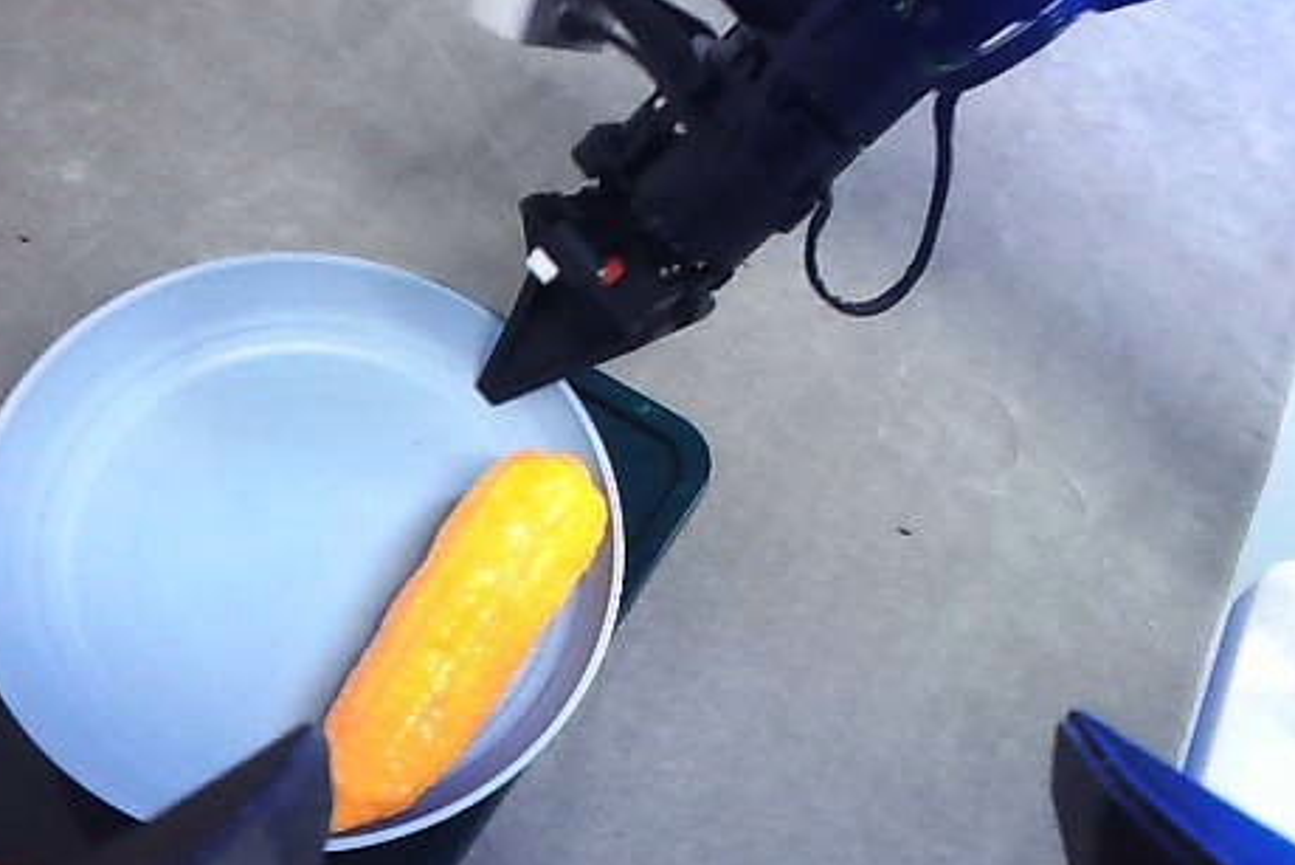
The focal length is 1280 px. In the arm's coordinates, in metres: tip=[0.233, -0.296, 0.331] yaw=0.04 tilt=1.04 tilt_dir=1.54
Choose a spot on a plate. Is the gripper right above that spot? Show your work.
Plate: pixel (201, 502)
Where the gripper would land: below the picture
Gap right in the picture ≈ -0.149 m
Gap up in the picture ≈ 0.222 m
Picture right, in the arm's axes = (cos(yaw), sin(yaw)) = (cos(0.04), sin(0.04)) = (0.999, 0.040)
Picture up, in the arm's axes = (-sin(yaw), cos(yaw)) = (-0.040, 0.999)
Move = gap right * picture right + gap up * picture up = -0.149 * (0.999, 0.040) + 0.222 * (-0.040, 0.999) = (-0.158, 0.216) m
Goal = tip + move = (0.233, -0.296) + (-0.158, 0.216) = (0.075, -0.080) m
Length of the move = sqrt((-0.158)^2 + 0.216^2) = 0.268 m
Lined up (within 0.02 m)? 0.268 >= 0.02, so no
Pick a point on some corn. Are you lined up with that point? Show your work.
Corn: pixel (465, 629)
Where the gripper would land: below the picture
Gap right in the picture ≈ -0.048 m
Gap up in the picture ≈ 0.160 m
Picture right, in the arm's axes = (cos(yaw), sin(yaw)) = (cos(0.04), sin(0.04)) = (0.999, 0.040)
Picture up, in the arm's axes = (-sin(yaw), cos(yaw)) = (-0.040, 0.999)
Move = gap right * picture right + gap up * picture up = -0.048 * (0.999, 0.040) + 0.160 * (-0.040, 0.999) = (-0.054, 0.158) m
Goal = tip + move = (0.233, -0.296) + (-0.054, 0.158) = (0.179, -0.138) m
Length of the move = sqrt((-0.054)^2 + 0.158^2) = 0.167 m
Lined up (within 0.02 m)? 0.167 >= 0.02, so no
